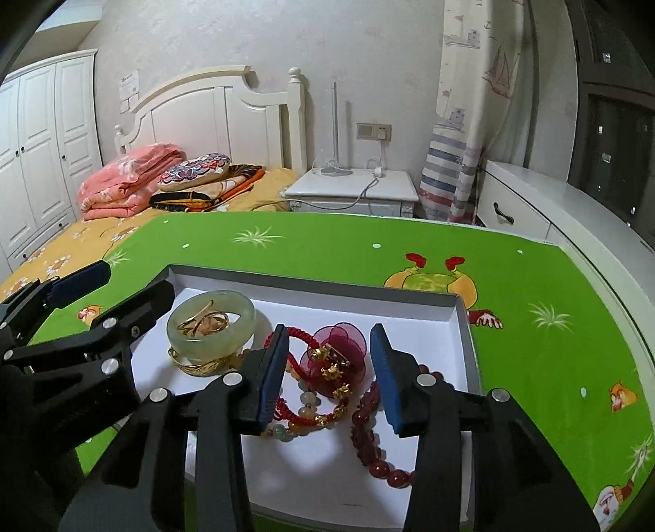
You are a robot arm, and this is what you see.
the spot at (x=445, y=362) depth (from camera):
6.6 inches
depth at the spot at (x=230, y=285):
9.0 inches
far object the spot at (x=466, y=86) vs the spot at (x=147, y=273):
the spot at (x=466, y=86)
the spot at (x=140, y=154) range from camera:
39.0 inches
